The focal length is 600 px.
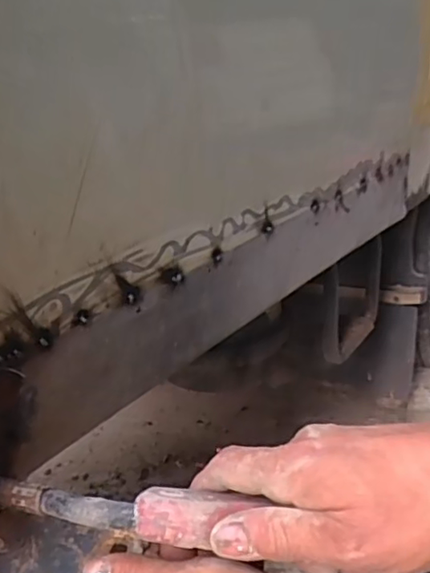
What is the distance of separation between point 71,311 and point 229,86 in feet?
4.26

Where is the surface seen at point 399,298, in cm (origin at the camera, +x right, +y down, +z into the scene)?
(33.6, 2.5, 112.7)

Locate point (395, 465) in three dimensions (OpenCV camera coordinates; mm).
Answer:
(88, 88, 293)

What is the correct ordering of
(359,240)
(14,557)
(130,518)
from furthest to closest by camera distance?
1. (359,240)
2. (14,557)
3. (130,518)

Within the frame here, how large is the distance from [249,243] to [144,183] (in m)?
0.17

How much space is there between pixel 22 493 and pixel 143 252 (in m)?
0.21

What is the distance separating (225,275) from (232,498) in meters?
0.28

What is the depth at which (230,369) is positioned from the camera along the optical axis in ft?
3.00

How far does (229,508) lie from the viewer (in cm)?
31.1

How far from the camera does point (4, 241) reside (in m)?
0.37

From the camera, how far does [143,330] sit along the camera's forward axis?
49.1 centimetres

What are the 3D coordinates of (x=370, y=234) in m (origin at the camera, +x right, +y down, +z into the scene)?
(0.210, -0.069, 0.840)

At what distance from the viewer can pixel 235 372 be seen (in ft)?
3.03

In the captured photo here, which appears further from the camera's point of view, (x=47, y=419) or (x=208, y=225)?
(x=208, y=225)

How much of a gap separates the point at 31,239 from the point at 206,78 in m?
1.23

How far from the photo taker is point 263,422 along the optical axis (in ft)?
4.86

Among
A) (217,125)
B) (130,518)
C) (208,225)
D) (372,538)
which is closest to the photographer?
(372,538)

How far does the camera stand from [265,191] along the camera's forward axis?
6.751ft

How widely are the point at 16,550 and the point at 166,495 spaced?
120 millimetres

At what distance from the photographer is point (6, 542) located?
364 mm

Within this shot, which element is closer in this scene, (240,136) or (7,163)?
(7,163)

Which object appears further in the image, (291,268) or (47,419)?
(291,268)

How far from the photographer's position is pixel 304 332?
1017 mm
